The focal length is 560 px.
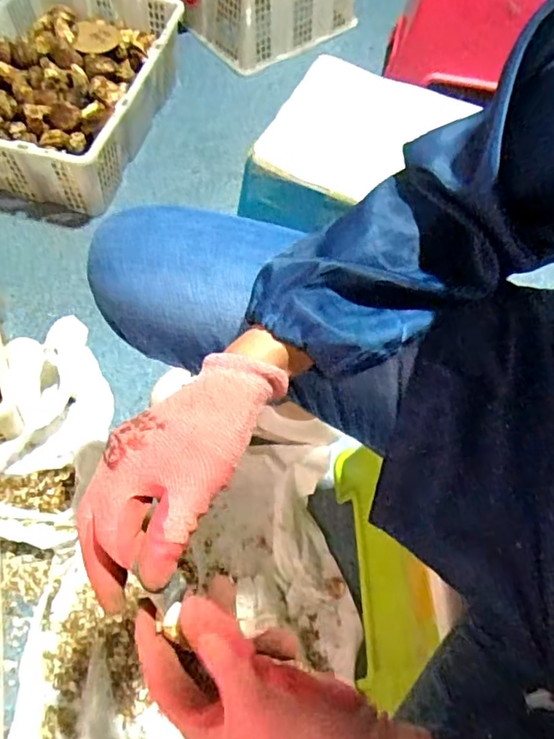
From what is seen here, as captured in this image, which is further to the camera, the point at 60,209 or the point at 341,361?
the point at 60,209

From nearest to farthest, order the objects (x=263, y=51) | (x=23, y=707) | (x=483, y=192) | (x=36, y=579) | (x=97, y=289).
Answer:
(x=483, y=192), (x=97, y=289), (x=23, y=707), (x=36, y=579), (x=263, y=51)

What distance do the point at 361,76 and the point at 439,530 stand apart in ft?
2.05

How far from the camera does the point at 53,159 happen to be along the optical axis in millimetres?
880

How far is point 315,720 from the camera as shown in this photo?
28.3cm

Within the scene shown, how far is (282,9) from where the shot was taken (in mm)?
1134

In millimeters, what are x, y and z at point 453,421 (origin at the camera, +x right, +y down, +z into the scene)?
(125, 36, 408)

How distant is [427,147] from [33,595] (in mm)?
705

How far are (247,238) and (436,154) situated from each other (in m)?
0.14

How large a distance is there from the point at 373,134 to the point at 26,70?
0.69 m

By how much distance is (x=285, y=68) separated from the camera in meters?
1.21

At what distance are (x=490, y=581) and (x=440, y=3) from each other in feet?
3.34

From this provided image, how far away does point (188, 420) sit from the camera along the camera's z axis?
1.043 ft

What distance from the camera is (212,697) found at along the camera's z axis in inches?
12.43

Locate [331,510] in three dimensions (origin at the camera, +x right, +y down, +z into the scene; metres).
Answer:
(0.077, 0.201, 0.820)

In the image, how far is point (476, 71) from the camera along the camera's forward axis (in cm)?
105.0

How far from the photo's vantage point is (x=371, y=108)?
2.519 ft

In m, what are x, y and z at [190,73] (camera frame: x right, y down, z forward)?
(-0.189, -0.646, 1.190)

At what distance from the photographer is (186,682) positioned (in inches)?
12.54

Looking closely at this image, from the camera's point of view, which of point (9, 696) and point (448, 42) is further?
point (448, 42)

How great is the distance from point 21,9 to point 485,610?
1262mm

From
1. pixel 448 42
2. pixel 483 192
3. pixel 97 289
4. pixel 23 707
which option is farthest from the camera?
pixel 448 42

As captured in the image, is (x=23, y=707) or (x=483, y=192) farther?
(x=23, y=707)
